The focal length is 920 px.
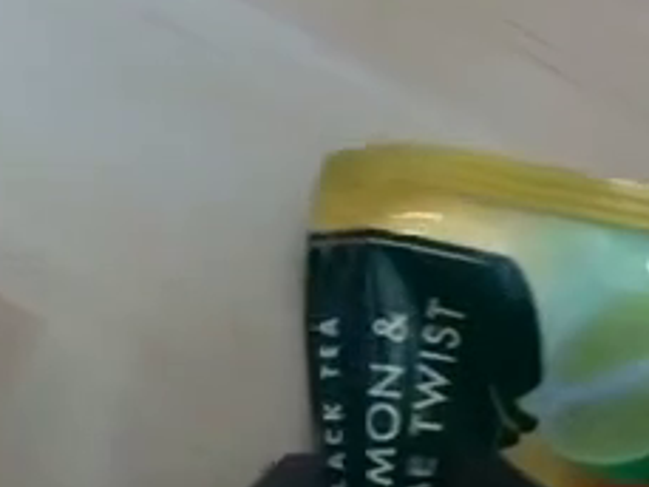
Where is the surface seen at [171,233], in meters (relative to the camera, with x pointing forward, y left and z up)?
(0.092, 0.015, 0.001)

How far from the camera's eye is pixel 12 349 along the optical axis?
91 millimetres

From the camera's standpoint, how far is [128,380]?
0.09 m

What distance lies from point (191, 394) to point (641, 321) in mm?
45

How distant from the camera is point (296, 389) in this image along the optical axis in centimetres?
9.3

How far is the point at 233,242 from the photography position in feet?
0.30

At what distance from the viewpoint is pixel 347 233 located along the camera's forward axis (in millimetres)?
91

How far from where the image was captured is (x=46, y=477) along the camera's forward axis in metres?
0.09

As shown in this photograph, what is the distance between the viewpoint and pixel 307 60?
9.3 centimetres

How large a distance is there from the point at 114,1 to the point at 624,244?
5.4 centimetres

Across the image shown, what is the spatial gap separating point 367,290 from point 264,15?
0.094ft

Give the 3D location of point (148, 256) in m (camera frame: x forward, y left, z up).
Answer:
(0.092, 0.017, -0.001)

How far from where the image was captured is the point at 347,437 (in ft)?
0.29

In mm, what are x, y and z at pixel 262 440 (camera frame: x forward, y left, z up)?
(93, 6, -20)

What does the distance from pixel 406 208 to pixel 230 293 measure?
0.02m

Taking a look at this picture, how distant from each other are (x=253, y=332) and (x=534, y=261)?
0.03 meters

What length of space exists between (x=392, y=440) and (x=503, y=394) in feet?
0.04

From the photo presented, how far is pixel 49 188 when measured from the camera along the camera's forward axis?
0.09 m
